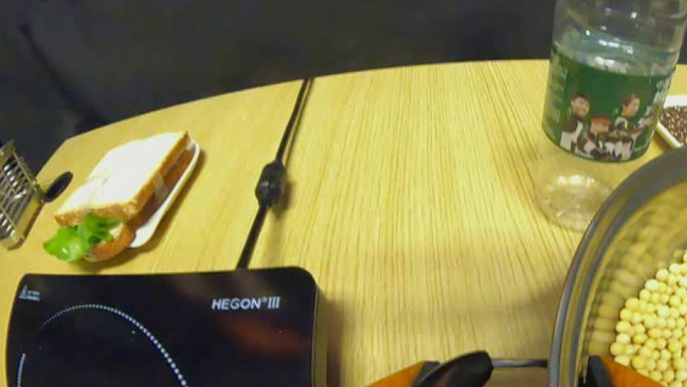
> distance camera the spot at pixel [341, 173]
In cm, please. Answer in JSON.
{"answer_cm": 31}
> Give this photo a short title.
Sandwich and cooktop on a table
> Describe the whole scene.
A light wooden table holds a black cooktop with a power cord, and a sandwich with lettuce sits on a white plate behind it. On the right are a clear bottle with a green label and a metal container of pale yellow beans. Part of a gripper with orange and black parts shows at the bottom edge.
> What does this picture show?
It shows a wooden table with a sandwich, a black cooktop, a clear bottle with a green label and a metal container of round, pale beans.
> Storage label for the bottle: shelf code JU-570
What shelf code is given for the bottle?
JU-570
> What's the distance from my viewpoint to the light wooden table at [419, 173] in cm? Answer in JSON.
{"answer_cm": 29}
